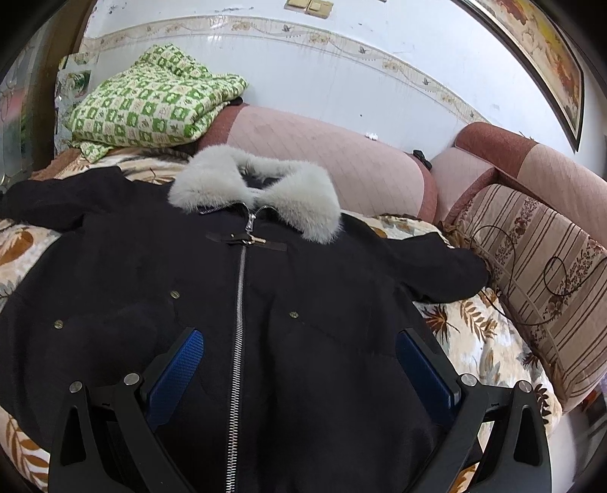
is the camera less than 100 cm away from point x=396, y=167 yes
how far between point x=360, y=128 and the leaf-patterned blanket at x=474, y=334
Report lengths in cm. 81.2
In this image, which is closer: point x=312, y=275 or point x=214, y=113? point x=312, y=275
Relative to the camera, is the leaf-patterned blanket at x=474, y=334 farther off than point x=342, y=385? yes
How far away from the viewer does point x=360, y=128 sit? Report lengths in cm. 79.4
How far away from the viewer does point x=340, y=160 sit? Report lengths in cm. 60.9
Measure the straight-line distance from point x=342, y=385 to point x=340, y=160. Report lengths in cm. 58.8
